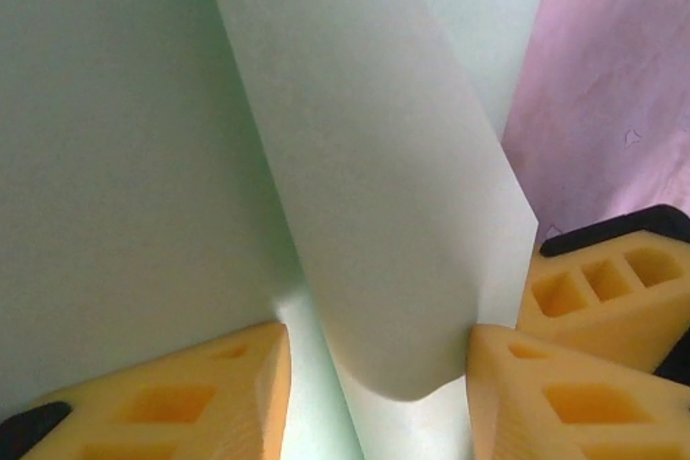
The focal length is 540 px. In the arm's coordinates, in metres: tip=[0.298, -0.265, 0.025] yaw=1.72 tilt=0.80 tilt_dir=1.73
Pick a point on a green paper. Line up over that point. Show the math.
Green paper: pixel (106, 121)
Going straight down, the gripper lands at: (376, 350)
Offset right in the image ≈ -0.031 m
Offset up in the image ≈ 0.048 m
Image right, in the arm's axes = (cos(yaw), sin(yaw)) = (cos(1.72), sin(1.72)) = (-0.149, 0.989)
Image up, in the arm's axes = (-sin(yaw), cos(yaw)) = (-0.989, -0.149)
Move = offset right × image right + offset up × image up = -0.031 × (-0.149, 0.989) + 0.048 × (-0.989, -0.149) = (-0.043, -0.038) m
Target = tip + move = (0.298, -0.265) + (-0.043, -0.038) = (0.255, -0.303) m
Distance to move = √((-0.043)² + (-0.038)²) = 0.057 m
Lined up to begin with (within 0.02 m)? 0.057 ≥ 0.02, so no
